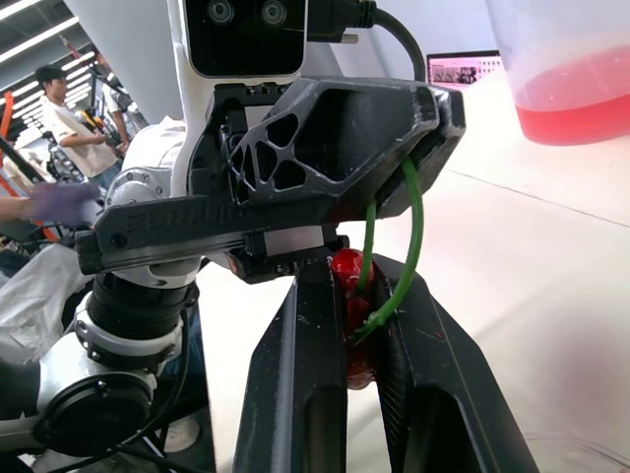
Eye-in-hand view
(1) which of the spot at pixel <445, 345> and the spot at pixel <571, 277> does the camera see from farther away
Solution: The spot at pixel <571, 277>
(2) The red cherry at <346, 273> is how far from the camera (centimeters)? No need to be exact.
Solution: Approx. 8 centimetres
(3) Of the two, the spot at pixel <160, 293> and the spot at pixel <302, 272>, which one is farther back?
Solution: The spot at pixel <160, 293>
